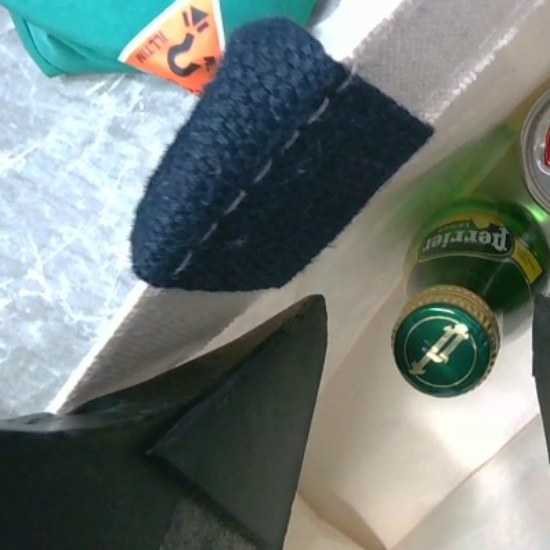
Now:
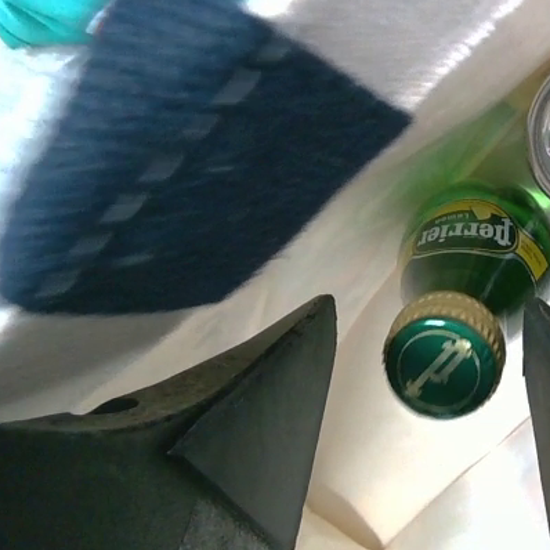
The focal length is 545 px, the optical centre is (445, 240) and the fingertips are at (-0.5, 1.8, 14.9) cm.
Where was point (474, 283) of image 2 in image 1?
[474, 282]
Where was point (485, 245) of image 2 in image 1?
[484, 249]
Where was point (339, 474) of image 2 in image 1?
[346, 482]
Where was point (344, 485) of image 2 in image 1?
[351, 493]
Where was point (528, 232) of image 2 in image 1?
[524, 241]
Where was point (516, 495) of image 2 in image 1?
[515, 500]
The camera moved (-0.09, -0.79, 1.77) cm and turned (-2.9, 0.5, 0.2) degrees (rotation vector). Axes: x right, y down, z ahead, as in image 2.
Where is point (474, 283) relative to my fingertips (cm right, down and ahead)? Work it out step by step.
Match in image 1: (474, 282)
Lens distortion: small
Without the rotation = (474, 282) rotated by (2.9, -0.5, -0.2) degrees = (469, 254)
Shift in y = 254 − 283 = -29 px
Pixels from centre = 254 − 240 = 14 px
Depth = (focal length × move down − pixels from centre × move ahead) ÷ shift = (545 × (-0.79) − 14 × 1.77) ÷ (-29) = (-430.55 − 24.78) ÷ (-29) = -455.33 ÷ (-29) = 15.7 cm
Right of the camera = (x − centre x) × depth ÷ focal length = (474 − 445) × 15.7 ÷ 545 = 0.8 cm
Down from the camera = (y − centre y) × depth ÷ focal length = (283 − 240) × 15.7 ÷ 545 = 1.2 cm
From the fingertips = (right, down, depth) − fingertips = (0.8, 1.2, 15.7) − (-0.5, 1.8, 14.9) = (1.3, -0.6, 0.8) cm
Is that point where the fingertips would close? maybe
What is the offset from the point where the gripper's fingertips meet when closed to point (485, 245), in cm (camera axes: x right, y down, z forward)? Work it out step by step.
Match in image 1: (484, 249)
Lens distortion: small
Without the rotation = (484, 249) rotated by (2.9, -0.5, -0.2) degrees = (479, 221)
Shift in y = 221 − 245 = -24 px
Pixels from centre = 221 − 240 = -19 px
Depth = (focal length × move down − pixels from centre × move ahead) ÷ shift = (545 × (-0.79) − (-19) × 1.77) ÷ (-24) = (-430.55 − (-33.63)) ÷ (-24) = -396.92 ÷ (-24) = 16.5 cm
Right of the camera = (x − centre x) × depth ÷ focal length = (485 − 445) × 16.5 ÷ 545 = 1.2 cm
Down from the camera = (y − centre y) × depth ÷ focal length = (245 − 240) × 16.5 ÷ 545 = 0.2 cm
From the fingertips = (right, down, depth) − fingertips = (1.2, 0.2, 16.5) − (-0.5, 1.8, 14.9) = (1.7, -1.6, 1.6) cm
Is that point where the fingertips would close? no
